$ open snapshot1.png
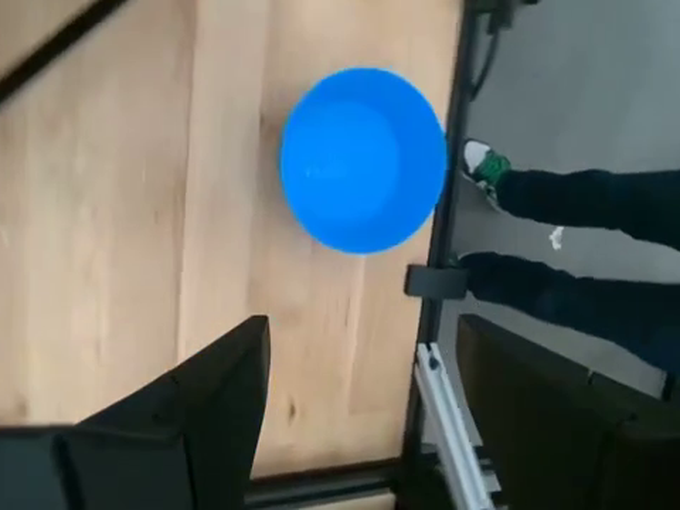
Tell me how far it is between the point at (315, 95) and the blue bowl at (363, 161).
They're about 6.4 cm apart.
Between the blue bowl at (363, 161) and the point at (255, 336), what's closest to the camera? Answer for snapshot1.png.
It looks like the point at (255, 336) is nearer.
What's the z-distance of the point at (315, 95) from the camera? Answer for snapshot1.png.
It's about 29.8 cm away.
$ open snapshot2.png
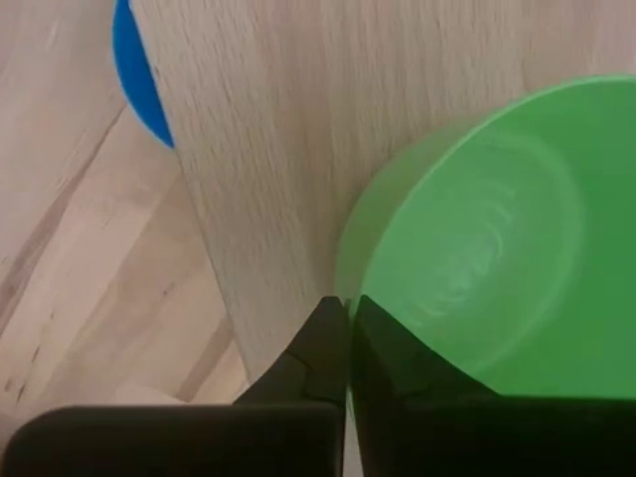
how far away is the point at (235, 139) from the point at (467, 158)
7.6 cm
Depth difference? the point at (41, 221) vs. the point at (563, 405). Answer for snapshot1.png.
Around 20.4 cm, I think.
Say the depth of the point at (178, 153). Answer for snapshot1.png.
Around 29.5 cm.
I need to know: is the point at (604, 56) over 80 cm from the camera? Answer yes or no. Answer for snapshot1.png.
yes
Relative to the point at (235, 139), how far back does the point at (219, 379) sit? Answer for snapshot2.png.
The point at (219, 379) sits 18.0 cm further back.
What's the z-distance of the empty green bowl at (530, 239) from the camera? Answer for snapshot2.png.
The empty green bowl at (530, 239) sits about 16.3 cm away.
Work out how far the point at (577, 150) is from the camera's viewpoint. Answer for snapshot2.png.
It's 14.5 cm away.
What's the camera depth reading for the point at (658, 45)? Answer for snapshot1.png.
Close to 149.2 cm.
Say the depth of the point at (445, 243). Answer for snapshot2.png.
Estimated at 15.5 cm.
